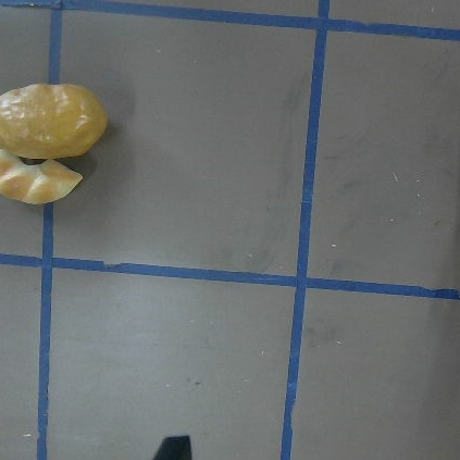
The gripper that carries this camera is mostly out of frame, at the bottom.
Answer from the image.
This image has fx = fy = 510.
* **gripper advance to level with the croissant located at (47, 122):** 268 mm
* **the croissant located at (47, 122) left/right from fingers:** 226 mm left
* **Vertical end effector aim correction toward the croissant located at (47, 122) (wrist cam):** up
